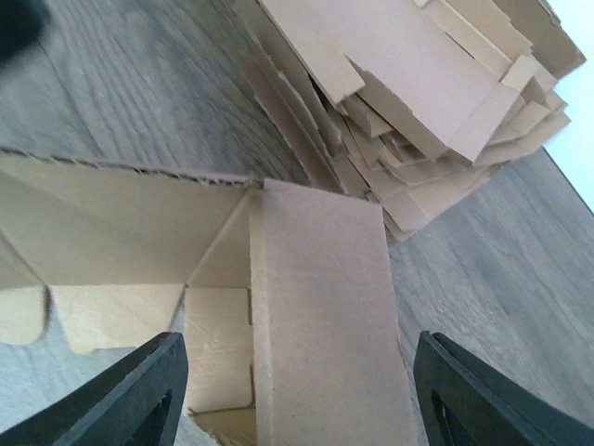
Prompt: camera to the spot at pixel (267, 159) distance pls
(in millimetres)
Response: 344

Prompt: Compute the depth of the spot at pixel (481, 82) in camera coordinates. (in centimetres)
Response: 42.3

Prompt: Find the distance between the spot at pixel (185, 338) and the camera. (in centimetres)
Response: 26.7

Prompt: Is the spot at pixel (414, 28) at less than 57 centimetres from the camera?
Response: Yes.

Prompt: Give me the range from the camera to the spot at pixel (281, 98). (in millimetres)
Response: 330

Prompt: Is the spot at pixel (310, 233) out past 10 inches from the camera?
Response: No.

